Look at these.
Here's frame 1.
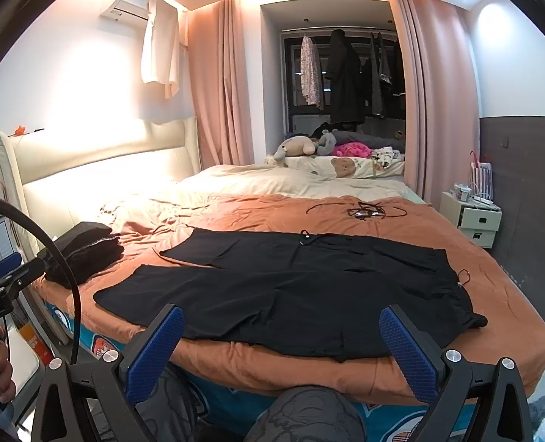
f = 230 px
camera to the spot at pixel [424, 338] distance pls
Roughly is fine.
Relative to the camera, the spot at pixel [424, 338] sits at a depth of 7 cm.
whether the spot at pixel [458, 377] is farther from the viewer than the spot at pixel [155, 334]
nope
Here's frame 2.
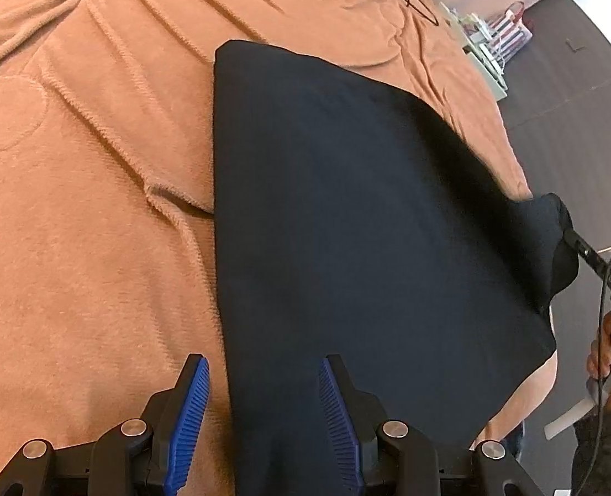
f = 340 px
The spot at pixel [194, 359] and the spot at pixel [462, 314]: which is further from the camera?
Of the spot at pixel [194, 359] and the spot at pixel [462, 314], the camera is farther from the spot at pixel [462, 314].
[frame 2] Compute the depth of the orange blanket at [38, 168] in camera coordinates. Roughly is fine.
The distance between the lens and the orange blanket at [38, 168] is 11 cm.
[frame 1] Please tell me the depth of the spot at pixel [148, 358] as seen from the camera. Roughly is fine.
The distance between the lens and the spot at pixel [148, 358] is 7 cm.
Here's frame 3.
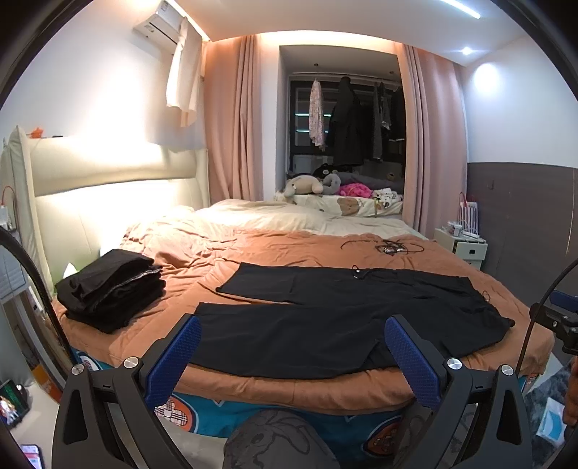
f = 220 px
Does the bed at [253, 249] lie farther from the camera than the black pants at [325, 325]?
yep
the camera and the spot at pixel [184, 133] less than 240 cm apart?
yep
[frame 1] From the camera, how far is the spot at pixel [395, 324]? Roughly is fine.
The spot at pixel [395, 324] sits 9 cm from the camera.
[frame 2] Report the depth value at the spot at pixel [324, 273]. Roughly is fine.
The camera sees the spot at pixel [324, 273] at a depth of 18 cm.
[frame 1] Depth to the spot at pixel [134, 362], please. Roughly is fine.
From where the picture was taken, the spot at pixel [134, 362] is about 6 cm away.
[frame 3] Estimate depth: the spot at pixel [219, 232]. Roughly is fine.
The spot at pixel [219, 232] sits 117 cm from the camera.
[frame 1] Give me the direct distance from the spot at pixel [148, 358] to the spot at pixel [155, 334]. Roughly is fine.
Going straight from the spot at pixel [148, 358] to the spot at pixel [155, 334] covers 1 cm.
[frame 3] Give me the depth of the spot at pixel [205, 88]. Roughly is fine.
The range from the camera to the spot at pixel [205, 88] is 154 cm.
